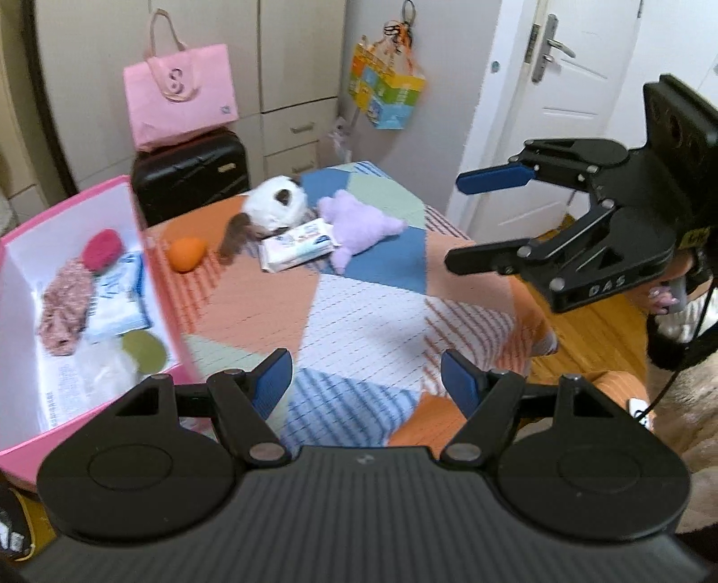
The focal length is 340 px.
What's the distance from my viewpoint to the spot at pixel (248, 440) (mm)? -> 62 mm
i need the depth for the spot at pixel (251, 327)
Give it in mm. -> 333 mm
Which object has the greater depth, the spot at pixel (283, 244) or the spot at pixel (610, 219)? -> The spot at pixel (283, 244)
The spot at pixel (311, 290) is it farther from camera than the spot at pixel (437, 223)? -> No
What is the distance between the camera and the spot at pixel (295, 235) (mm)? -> 388 mm
